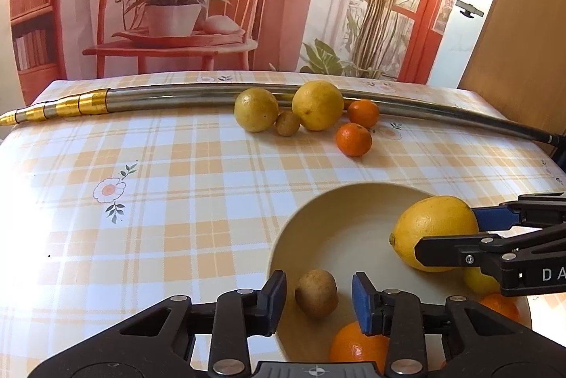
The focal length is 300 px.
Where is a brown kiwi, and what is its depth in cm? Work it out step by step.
Position in the image: (317, 293)
Edges: (301, 276), (333, 311)
Span in the image = √((333 - 301)² + (311 - 276)²) = 47 px
True span ≈ 2.7 cm
Distance from the camera = focal length · true span / span in the image = 300 · 2.7 / 47 = 17.2 cm
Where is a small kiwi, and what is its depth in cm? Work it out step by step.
Position in the image: (288, 124)
Edges: (280, 136), (293, 113)
Span in the image = √((293 - 280)² + (136 - 113)²) = 26 px
True span ≈ 2.7 cm
Distance from the camera = focal length · true span / span in the image = 300 · 2.7 / 26 = 31.2 cm
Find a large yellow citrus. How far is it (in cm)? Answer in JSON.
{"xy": [434, 232], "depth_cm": 18.5}
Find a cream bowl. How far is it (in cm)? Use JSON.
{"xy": [351, 189], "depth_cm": 23.2}
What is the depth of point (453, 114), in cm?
42.1
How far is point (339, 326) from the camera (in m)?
0.175
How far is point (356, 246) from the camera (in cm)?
22.3
